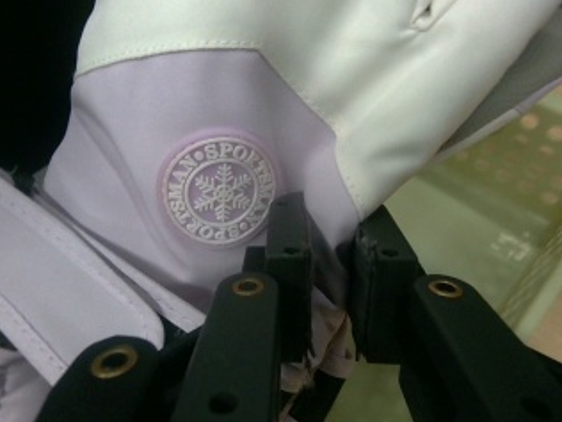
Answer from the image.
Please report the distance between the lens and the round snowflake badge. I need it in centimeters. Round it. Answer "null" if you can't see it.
roughly 9 cm
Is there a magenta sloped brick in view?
no
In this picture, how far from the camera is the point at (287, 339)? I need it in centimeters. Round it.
roughly 8 cm
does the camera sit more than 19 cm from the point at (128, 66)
no
